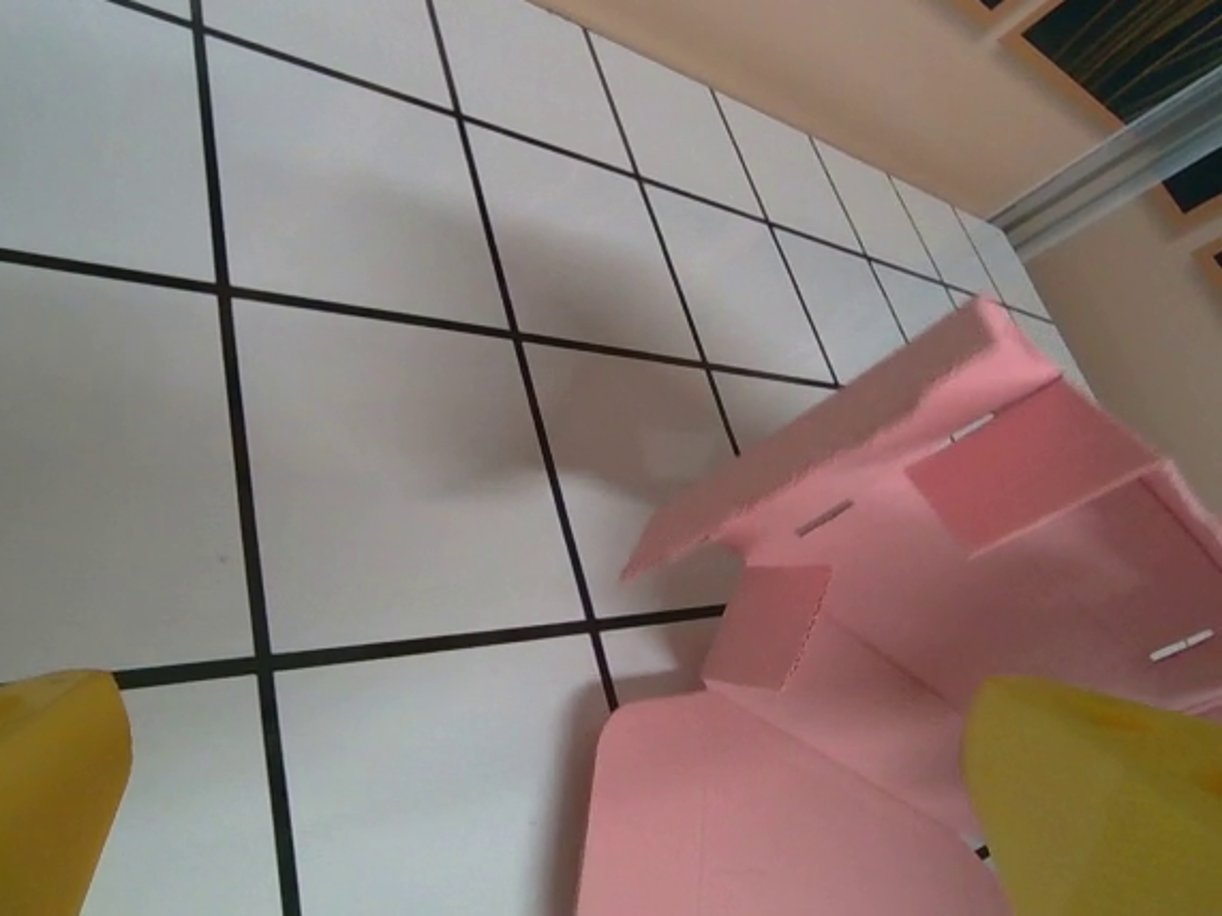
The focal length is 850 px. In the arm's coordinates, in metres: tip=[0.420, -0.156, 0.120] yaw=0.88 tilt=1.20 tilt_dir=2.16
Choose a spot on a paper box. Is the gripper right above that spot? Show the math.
Paper box: pixel (859, 638)
Spot straight below the gripper: (210, 852)
Gap right in the image ≈ 0.166 m
Gap up in the image ≈ 0.069 m
Image right, in the arm's axes = (cos(yaw), sin(yaw)) = (cos(0.88), sin(0.88)) = (0.637, 0.771)
Image up, in the arm's axes = (-sin(yaw), cos(yaw)) = (-0.771, 0.637)
Move = gap right × image right + gap up × image up = 0.166 × (0.637, 0.771) + 0.069 × (-0.771, 0.637) = (0.053, 0.172) m
Target = tip + move = (0.420, -0.156) + (0.053, 0.172) = (0.473, 0.016) m
Distance to move = √(0.053² + 0.172²) = 0.180 m
Lined up (within 0.02 m)? 0.180 ≥ 0.02, so no
